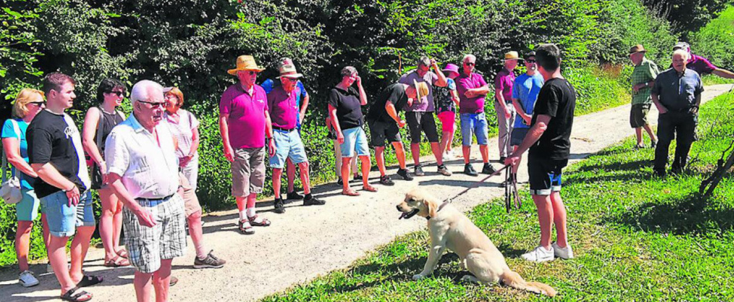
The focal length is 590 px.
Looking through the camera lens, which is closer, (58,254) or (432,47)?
(58,254)

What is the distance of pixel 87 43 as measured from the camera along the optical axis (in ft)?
23.9

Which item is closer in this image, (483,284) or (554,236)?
(483,284)

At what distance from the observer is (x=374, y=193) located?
8882 mm

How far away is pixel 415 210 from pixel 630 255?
2136 millimetres

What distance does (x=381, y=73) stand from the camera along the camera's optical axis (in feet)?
39.4

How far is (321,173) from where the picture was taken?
1018 centimetres

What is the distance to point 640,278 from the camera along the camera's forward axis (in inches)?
200

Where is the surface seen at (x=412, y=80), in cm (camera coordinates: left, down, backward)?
(-72, -112, -941)

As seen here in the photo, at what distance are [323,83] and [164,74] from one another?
333 cm

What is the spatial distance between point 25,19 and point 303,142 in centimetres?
461

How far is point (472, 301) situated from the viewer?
473 cm

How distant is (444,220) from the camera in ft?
17.2

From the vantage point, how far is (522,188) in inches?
348

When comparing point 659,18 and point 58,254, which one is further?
point 659,18

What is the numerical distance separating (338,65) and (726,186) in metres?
6.73

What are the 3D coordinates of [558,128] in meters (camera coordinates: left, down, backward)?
(-1.72, -0.20, -5.40)

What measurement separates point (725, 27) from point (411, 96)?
1483 inches

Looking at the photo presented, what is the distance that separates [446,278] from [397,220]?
7.79 feet

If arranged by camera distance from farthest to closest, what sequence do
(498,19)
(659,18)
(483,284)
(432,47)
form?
(659,18), (498,19), (432,47), (483,284)

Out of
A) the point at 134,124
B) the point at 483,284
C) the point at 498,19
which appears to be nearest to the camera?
the point at 134,124

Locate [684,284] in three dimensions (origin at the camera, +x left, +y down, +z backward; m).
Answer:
(-2.62, 1.11, -4.94)

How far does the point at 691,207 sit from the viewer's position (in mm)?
6856
